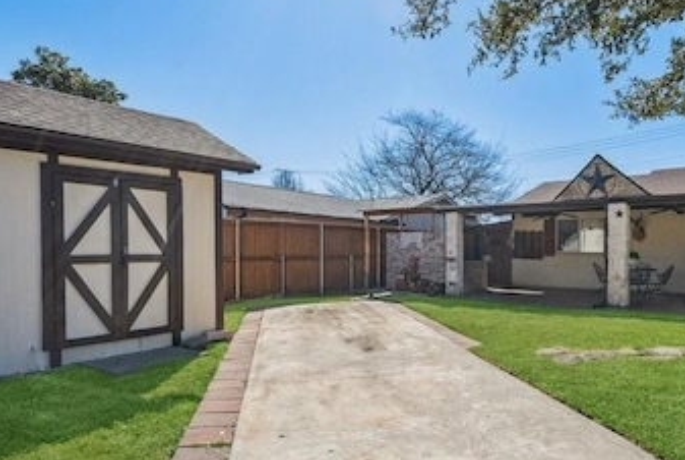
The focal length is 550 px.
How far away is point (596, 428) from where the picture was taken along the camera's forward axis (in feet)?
13.3

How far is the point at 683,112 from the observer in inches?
324

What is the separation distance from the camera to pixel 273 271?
16.4 metres

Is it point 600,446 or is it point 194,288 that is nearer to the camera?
point 600,446

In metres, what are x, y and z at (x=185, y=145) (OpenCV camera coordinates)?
(-2.37, -1.30, 9.59)

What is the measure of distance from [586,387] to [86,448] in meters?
4.33

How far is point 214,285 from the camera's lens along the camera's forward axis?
9.77m

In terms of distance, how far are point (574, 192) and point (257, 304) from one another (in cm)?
1003

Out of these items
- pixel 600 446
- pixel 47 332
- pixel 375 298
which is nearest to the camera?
pixel 600 446

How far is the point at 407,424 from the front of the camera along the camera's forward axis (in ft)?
14.6

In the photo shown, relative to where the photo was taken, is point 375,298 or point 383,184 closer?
point 375,298

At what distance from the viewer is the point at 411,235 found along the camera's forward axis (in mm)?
17911

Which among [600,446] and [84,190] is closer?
[600,446]

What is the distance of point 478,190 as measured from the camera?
34.8 meters

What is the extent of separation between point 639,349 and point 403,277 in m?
11.1

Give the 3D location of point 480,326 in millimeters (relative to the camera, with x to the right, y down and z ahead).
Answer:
(2500, 1740, 9484)

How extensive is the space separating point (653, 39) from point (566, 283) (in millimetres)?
10514

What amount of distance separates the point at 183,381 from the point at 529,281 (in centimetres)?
1414

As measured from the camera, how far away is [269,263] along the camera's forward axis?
53.4 feet

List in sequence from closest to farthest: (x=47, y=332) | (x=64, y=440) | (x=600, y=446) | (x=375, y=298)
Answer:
(x=600, y=446), (x=64, y=440), (x=47, y=332), (x=375, y=298)

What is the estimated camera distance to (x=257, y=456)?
4.00 m

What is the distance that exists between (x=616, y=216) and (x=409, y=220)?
867cm

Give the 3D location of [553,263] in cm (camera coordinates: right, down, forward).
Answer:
(699, 111, 1712)
